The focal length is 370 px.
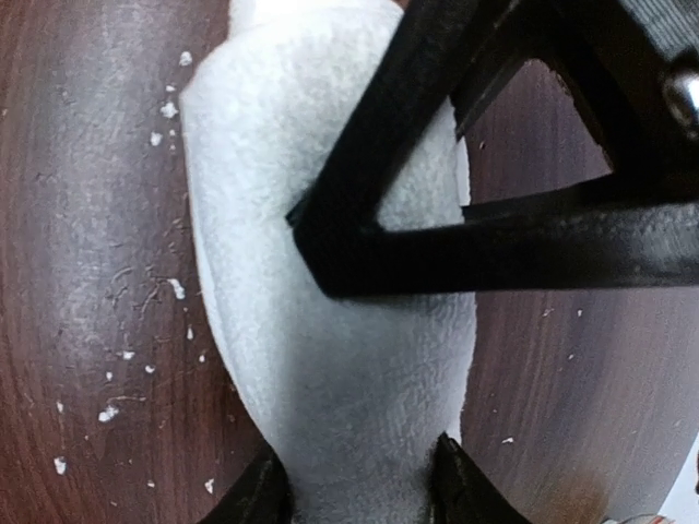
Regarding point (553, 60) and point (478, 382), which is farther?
point (478, 382)

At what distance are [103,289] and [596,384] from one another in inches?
8.85

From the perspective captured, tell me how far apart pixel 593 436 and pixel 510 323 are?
0.129 metres

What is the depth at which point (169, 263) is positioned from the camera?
0.089 metres

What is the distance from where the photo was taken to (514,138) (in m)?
0.120

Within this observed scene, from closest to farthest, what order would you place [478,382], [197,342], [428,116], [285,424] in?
[428,116] < [285,424] < [197,342] < [478,382]

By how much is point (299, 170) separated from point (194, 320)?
5.7 centimetres

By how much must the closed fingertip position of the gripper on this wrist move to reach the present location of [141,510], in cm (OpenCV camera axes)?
(-7.6, 3.3, 0.1)

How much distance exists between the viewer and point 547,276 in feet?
0.138

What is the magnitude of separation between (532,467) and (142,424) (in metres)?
0.180

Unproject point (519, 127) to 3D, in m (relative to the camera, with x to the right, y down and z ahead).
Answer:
(0.060, -0.048, 0.121)

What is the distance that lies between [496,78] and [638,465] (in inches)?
14.04

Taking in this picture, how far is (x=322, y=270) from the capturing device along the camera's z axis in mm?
64

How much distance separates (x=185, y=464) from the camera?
0.319ft

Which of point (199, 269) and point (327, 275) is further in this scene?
point (199, 269)

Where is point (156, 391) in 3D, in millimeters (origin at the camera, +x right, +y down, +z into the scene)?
(-57, 38, 92)

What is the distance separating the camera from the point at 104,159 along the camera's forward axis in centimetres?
7.9

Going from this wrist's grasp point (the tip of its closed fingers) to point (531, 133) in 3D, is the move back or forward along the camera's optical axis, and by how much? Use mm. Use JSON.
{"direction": "forward", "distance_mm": 31}

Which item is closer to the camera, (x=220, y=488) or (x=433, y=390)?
(x=433, y=390)

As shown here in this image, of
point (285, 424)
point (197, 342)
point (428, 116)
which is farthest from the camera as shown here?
point (197, 342)

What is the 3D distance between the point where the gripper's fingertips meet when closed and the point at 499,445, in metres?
0.087

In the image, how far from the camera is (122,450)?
90 millimetres

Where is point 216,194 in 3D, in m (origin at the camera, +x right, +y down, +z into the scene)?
(-0.025, -0.012, 0.063)

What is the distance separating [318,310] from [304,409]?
2.2 cm

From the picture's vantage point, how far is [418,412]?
0.242 feet

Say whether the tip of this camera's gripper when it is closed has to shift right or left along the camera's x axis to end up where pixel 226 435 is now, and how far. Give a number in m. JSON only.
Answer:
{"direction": "left", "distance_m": 0.041}

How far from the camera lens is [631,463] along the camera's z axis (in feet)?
0.717
